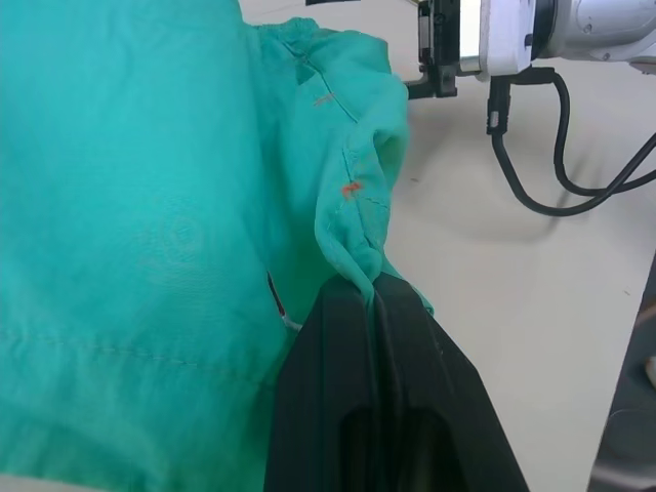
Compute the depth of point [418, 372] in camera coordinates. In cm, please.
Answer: 6.2
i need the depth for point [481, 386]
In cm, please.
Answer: 6.4
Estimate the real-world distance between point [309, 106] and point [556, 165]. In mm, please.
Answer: 212
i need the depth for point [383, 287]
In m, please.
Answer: 0.082
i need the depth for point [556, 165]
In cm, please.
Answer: 28.1
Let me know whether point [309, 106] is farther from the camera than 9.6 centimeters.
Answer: Yes
